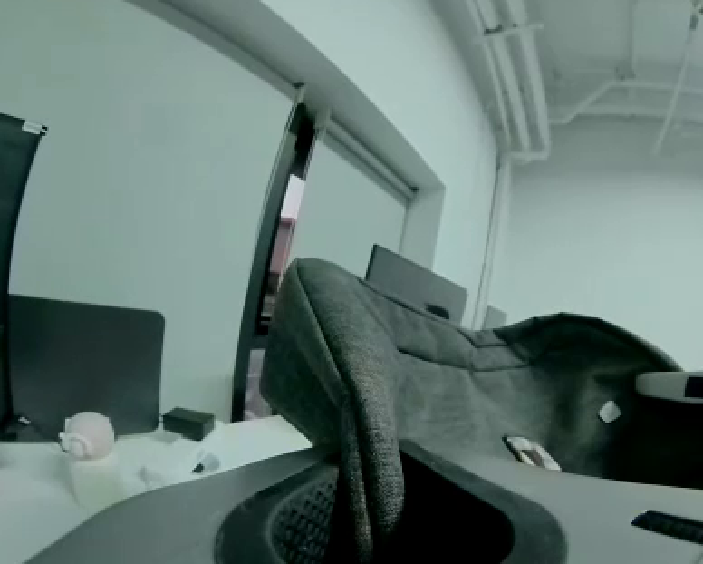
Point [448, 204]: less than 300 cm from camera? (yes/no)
Yes.

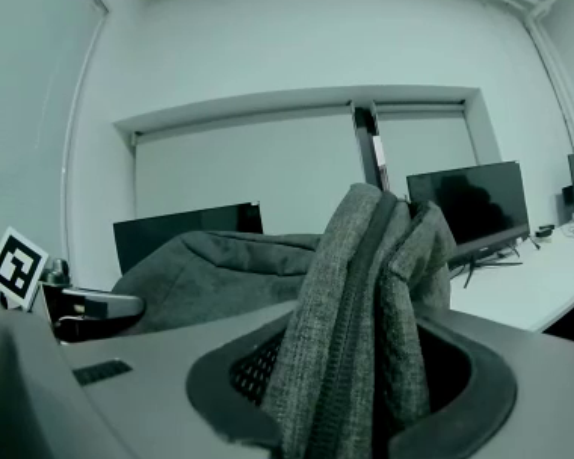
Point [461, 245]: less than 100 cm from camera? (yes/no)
Yes.

